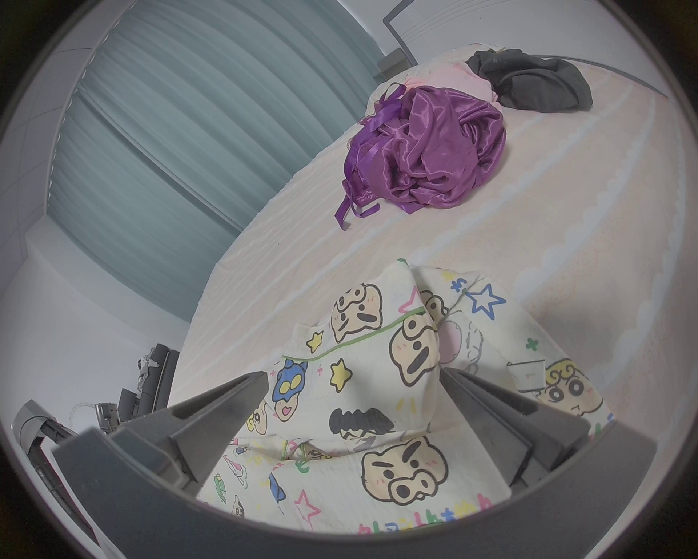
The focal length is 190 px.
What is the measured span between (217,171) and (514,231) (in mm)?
1642

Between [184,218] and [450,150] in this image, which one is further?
[184,218]

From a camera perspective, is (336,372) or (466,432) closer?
(466,432)

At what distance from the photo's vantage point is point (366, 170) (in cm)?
21.5

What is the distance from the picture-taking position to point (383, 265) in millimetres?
189

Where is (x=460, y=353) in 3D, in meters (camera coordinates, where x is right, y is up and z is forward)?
(0.072, -0.047, 0.106)

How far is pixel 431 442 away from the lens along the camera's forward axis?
0.083 metres

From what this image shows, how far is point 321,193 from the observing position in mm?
451

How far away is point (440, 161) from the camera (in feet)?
0.484

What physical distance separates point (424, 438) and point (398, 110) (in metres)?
0.347

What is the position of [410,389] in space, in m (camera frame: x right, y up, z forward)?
(0.033, -0.058, 0.089)

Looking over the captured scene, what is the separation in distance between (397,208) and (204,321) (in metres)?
0.769

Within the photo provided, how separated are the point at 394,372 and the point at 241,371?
270mm

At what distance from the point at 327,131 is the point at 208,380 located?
1.488 meters

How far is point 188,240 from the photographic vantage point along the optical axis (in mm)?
1326

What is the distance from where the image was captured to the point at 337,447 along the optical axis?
0.111 m

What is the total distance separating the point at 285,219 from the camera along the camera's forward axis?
1.783ft

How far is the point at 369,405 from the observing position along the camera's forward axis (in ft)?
0.323

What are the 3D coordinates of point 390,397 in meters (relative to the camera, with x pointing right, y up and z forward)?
(0.023, -0.065, 0.093)

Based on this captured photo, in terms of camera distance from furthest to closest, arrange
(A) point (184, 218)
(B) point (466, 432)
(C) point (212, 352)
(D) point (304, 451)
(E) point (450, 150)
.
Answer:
(A) point (184, 218) > (C) point (212, 352) > (E) point (450, 150) > (D) point (304, 451) > (B) point (466, 432)

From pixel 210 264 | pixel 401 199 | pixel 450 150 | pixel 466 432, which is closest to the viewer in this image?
pixel 466 432

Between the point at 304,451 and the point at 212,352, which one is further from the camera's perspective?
the point at 212,352

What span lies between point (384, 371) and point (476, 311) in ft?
0.243
